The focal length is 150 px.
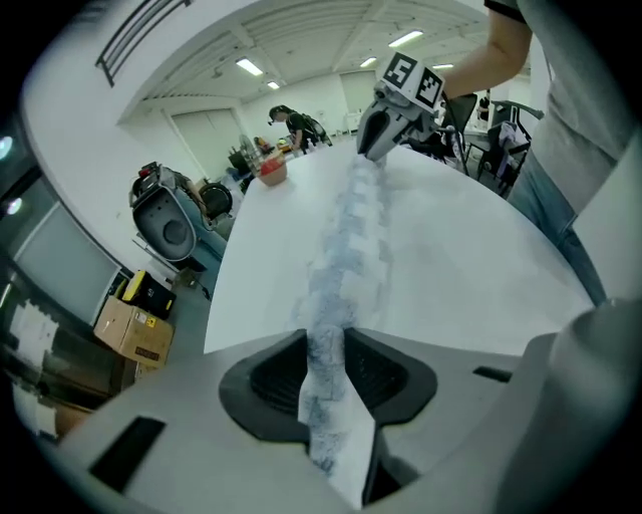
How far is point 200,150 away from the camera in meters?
2.533

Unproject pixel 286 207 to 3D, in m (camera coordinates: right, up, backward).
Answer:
(-0.087, 0.114, -0.347)

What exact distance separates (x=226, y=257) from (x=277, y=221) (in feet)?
0.451

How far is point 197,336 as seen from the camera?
1.078 m

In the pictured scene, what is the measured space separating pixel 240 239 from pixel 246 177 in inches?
166.70

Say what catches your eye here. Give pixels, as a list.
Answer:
- cloth [331,351]

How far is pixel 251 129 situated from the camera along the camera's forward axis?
15.153ft

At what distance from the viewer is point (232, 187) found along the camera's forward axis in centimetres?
268.2

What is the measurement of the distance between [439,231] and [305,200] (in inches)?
10.86

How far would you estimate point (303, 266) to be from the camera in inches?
8.23

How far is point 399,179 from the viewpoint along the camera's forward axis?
0.281 m

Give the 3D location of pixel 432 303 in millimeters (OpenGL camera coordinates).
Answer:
(110, -49, -129)

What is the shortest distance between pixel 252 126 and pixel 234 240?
7.037 meters

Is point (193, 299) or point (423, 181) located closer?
point (423, 181)

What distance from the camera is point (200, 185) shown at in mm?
2422

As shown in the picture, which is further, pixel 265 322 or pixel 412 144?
pixel 412 144

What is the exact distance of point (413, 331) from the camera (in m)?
0.119
